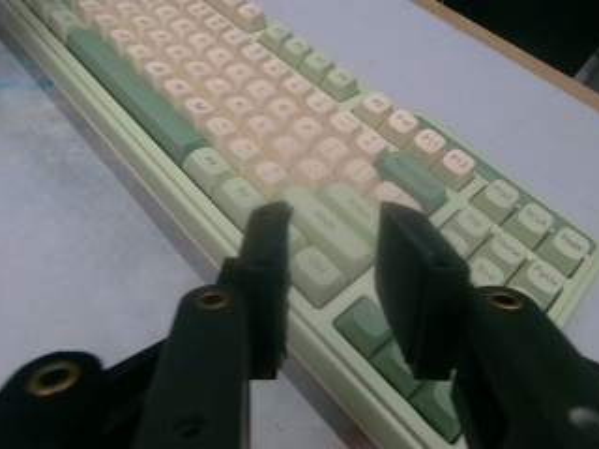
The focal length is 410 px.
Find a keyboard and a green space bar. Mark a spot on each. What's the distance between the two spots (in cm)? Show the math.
Keyboard: pixel (242, 124), depth ≈ 21.1 cm
Green space bar: pixel (148, 107), depth ≈ 20.2 cm
Difference across the image ≈ 4.6 cm
Depth difference = 21.1 - 20.2 = 0.9 cm
Distance = √(difference across the image² + depth difference²) = √(4.6² + 0.9²) = 4.7 cm
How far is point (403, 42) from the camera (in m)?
0.38
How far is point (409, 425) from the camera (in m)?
0.14
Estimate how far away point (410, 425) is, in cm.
13.7
